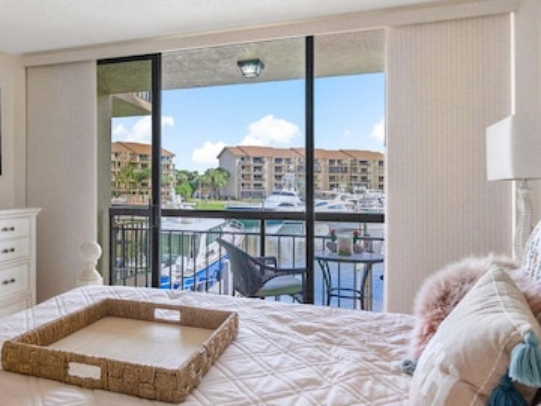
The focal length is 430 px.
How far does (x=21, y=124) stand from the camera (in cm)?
368

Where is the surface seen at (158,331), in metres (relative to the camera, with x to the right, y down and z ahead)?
(-0.40, 0.45, 1.48)

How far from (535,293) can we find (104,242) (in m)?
3.57

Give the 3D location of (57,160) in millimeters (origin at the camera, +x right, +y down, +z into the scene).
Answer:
(-1948, -389, 3654)

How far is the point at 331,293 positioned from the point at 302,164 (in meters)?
1.37

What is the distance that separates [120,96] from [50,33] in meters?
1.00

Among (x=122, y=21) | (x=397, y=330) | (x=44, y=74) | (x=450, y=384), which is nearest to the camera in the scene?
(x=450, y=384)

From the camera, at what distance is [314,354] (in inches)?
53.0

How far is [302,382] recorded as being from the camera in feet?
3.76

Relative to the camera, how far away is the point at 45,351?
1.06m

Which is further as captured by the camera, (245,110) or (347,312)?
(245,110)

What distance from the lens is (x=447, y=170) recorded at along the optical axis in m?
3.14

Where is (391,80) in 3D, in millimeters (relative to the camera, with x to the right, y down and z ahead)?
(812, -858, 3185)

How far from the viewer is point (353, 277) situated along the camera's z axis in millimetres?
4312

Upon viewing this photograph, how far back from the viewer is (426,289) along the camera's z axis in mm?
1352

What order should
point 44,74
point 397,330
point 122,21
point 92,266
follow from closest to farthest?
point 397,330 → point 92,266 → point 122,21 → point 44,74

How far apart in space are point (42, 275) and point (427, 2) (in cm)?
375

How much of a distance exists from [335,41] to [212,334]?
2.83 m

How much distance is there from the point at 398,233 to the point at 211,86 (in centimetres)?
212

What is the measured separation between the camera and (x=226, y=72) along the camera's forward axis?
399cm

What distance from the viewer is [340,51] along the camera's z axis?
3.72 meters

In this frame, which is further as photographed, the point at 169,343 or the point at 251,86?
the point at 251,86
